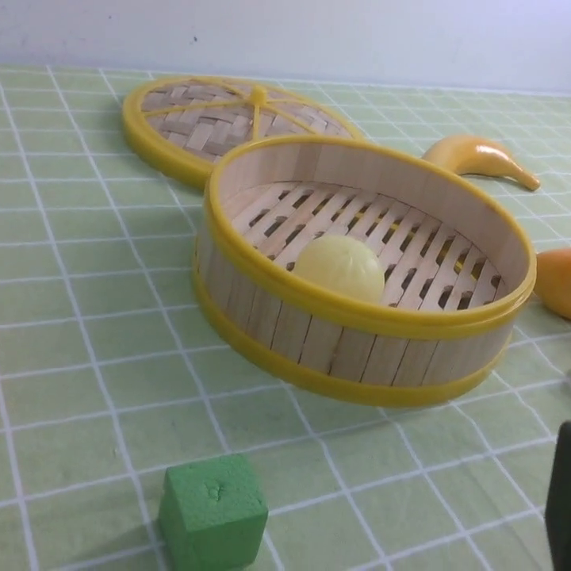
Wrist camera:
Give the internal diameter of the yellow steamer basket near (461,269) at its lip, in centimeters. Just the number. 21.3
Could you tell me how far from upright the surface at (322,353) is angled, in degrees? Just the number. 2
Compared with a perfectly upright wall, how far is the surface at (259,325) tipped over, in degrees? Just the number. 2
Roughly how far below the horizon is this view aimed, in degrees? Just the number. 34
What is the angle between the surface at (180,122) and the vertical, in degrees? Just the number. 76
